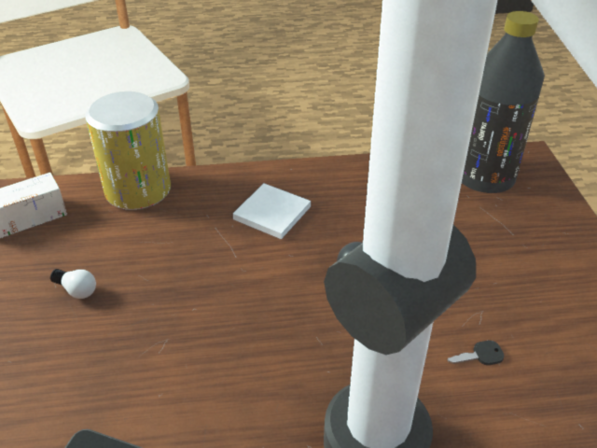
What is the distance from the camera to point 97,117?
66.2 cm

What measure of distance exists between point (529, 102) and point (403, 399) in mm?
376

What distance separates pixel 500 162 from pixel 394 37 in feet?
1.567

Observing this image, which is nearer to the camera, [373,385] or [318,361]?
[373,385]

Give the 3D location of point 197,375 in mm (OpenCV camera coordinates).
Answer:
(-86, 129, 561)

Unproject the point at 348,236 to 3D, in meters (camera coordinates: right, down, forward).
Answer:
(0.052, 0.013, 0.693)

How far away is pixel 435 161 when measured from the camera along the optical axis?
306 millimetres

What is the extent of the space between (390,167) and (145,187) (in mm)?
440

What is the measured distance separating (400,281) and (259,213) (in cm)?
37.0

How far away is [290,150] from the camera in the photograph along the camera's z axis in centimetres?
225.2

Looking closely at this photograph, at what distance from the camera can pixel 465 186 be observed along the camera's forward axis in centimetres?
75.6

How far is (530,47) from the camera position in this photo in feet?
2.142

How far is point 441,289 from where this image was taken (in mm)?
367

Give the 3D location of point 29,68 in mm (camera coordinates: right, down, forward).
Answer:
(-713, -412, 1739)

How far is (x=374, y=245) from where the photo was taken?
0.353m

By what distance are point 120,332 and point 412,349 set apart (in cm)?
30.3

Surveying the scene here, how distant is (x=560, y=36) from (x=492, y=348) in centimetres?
38.6

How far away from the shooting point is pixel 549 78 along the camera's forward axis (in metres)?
2.617

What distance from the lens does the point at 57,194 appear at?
0.695m
